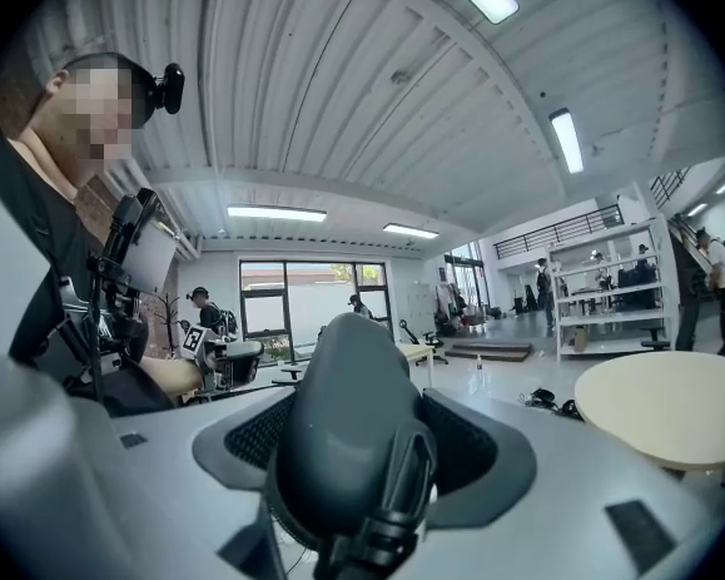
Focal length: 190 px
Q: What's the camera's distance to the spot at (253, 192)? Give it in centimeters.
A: 208.5
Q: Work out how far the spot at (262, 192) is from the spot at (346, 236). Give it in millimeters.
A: 2036
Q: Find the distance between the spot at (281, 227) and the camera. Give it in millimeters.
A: 3133
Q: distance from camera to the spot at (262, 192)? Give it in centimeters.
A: 212.6
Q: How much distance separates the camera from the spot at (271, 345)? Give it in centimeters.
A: 361.7
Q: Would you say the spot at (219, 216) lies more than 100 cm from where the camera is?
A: yes
